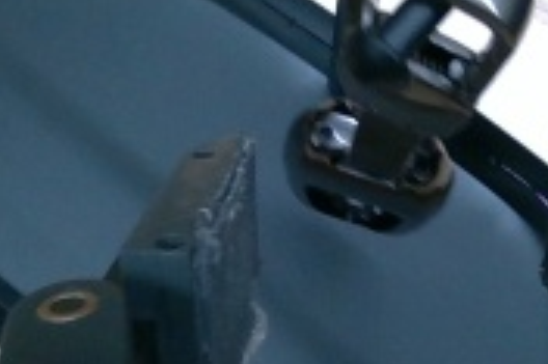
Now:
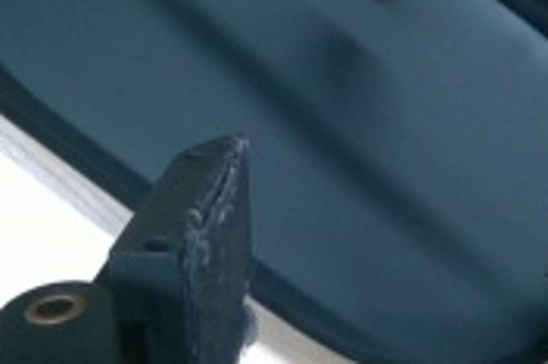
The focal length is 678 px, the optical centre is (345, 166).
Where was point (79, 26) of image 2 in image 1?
[43, 199]
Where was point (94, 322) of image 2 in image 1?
on the gripper
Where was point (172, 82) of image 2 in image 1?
hidden
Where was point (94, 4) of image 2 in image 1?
[58, 176]
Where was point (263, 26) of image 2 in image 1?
hidden
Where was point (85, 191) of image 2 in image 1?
out of view
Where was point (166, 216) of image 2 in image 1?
on the gripper
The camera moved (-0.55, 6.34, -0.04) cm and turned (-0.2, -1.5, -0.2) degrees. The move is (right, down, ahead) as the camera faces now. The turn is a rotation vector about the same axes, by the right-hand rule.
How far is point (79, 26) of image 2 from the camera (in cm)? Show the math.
Match in image 1: (43, 199)
Lens distortion: small
With the camera's turn undone = (43, 199) rotated by (0.2, 1.5, 0.2) degrees = (64, 195)
Disparity in y = 195 - 26 = 169 px
Pixels from centre = 195 - 166 = 29 px
Depth = (focal length * move down - pixels from centre * move ahead) / disparity = (678 * 6.34 - 29 * (-0.04)) / 169 = (4298.52 - (-1.16)) / 169 = 4299.68 / 169 = 25.4 cm
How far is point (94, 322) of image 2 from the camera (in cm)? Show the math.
Match in image 1: it moves with the camera, so can't triangulate
Depth by eye: about 6.8 cm
